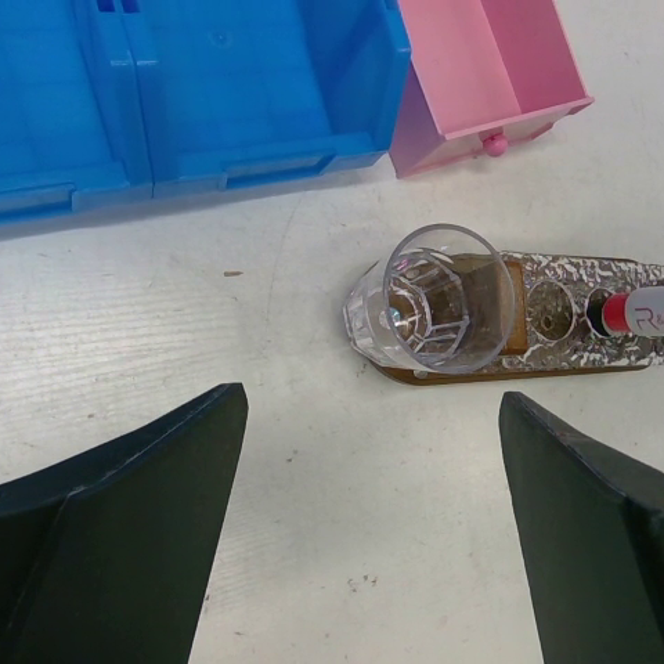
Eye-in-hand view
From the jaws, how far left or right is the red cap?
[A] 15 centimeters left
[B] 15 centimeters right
[B] 15 centimeters right
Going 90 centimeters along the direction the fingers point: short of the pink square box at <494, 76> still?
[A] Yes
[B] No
[B] No
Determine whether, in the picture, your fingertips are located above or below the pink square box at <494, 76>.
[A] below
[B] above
[A] below
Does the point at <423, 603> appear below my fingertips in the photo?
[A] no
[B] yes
[B] yes
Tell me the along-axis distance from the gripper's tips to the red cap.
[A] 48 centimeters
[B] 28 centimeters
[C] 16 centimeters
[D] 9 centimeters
[C] 16 centimeters
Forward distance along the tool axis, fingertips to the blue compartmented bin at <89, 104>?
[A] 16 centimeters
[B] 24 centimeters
[B] 24 centimeters
